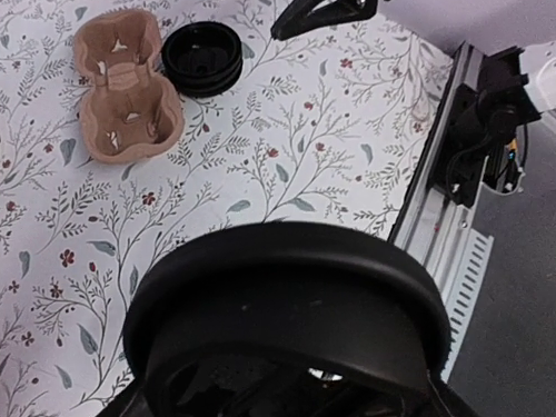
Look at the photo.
How far off is the surface at 146,128 from the surface at 361,249, in inches? Leave out the unit. 14.7
How far is the surface at 386,189 away from the surface at 39,43, in inches? Leave out the unit. 19.4
What distance separates the surface at 86,39 from the surface at 150,177, in inches? Leave out the unit. 7.5
Depth estimate for the surface at 150,177, please. (Unit: inches) Leave out the unit. 15.0
What is the depth value of the surface at 39,43, in inches? Leave out the unit. 16.2
Is the surface at 386,189 less than 30 inches out from the lens? Answer yes or no. Yes
I'm trying to figure out if the surface at 361,249 or the surface at 226,181 is closer to the camera. Which? surface at 361,249
Compute the depth of the surface at 146,128 in camera coordinates. (Unit: inches) Leave out the unit. 15.5
